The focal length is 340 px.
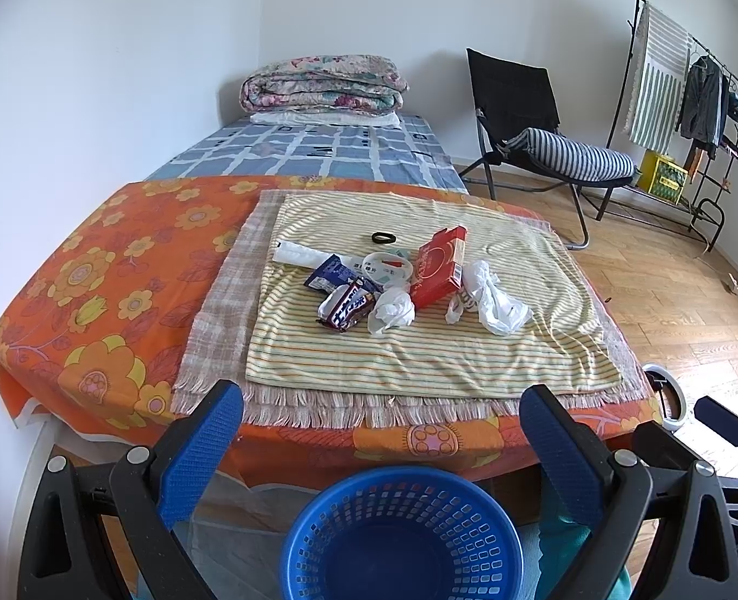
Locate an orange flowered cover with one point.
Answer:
[89,300]

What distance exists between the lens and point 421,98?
1683 mm

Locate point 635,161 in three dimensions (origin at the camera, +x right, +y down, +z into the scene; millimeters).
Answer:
(1762, -905, 1552)

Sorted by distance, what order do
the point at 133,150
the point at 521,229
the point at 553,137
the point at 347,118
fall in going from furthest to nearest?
the point at 347,118 → the point at 553,137 → the point at 133,150 → the point at 521,229

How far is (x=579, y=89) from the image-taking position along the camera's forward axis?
1481 mm

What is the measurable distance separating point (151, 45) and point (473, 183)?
1634 millimetres

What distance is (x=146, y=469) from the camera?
0.067m

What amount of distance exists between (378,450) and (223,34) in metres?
1.674

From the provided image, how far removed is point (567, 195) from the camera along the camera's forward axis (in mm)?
1792

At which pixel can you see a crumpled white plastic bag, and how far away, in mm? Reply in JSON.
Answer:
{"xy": [494, 300], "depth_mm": 430}

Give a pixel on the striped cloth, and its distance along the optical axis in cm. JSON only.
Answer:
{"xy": [421, 349], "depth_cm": 39.4}

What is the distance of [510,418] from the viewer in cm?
34.1

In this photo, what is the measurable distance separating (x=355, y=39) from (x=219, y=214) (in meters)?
1.573

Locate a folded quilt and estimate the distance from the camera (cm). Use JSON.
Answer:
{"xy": [323, 83], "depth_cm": 121.6}

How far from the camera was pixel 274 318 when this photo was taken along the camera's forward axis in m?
0.400

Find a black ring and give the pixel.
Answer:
(384,238)

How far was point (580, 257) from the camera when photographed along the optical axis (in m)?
1.224

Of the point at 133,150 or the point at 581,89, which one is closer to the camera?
the point at 133,150

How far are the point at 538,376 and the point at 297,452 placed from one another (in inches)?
11.83

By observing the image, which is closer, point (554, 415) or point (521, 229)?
point (554, 415)

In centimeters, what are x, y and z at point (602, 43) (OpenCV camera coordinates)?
(147.3, -161.6, 124.0)

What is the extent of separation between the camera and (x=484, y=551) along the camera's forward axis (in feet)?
1.018

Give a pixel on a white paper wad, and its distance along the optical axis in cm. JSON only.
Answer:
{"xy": [392, 311], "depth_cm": 39.9}
